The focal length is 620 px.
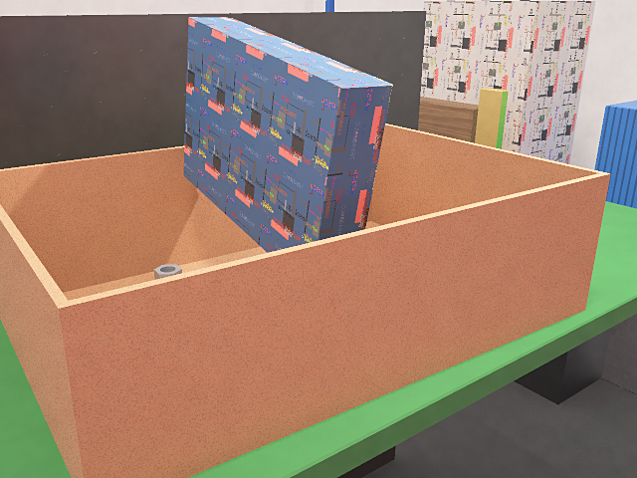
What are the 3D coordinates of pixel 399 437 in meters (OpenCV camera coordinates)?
(0.074, 0.181, 0.570)

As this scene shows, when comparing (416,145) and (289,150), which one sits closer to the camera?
(289,150)

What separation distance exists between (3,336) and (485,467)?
5.139 ft

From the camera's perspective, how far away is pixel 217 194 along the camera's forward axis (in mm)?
734

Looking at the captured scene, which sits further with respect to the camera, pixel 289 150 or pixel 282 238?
pixel 282 238

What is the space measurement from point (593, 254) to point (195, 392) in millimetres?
507

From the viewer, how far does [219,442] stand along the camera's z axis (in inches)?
19.39

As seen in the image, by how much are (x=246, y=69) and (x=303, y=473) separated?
0.39 meters

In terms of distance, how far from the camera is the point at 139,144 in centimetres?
109.7

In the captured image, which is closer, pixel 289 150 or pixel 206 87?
pixel 289 150

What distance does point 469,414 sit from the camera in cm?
210.8

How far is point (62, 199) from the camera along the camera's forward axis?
0.75 metres

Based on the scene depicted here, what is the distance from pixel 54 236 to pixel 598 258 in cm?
75.6

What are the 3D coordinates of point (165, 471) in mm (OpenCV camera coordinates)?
(-117, 178, 470)

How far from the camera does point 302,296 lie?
19.58 inches

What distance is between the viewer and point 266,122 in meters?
0.61

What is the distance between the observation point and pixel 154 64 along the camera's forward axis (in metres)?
1.07

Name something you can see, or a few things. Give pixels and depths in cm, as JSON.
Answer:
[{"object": "box", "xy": [280, 133], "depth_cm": 59.6}]
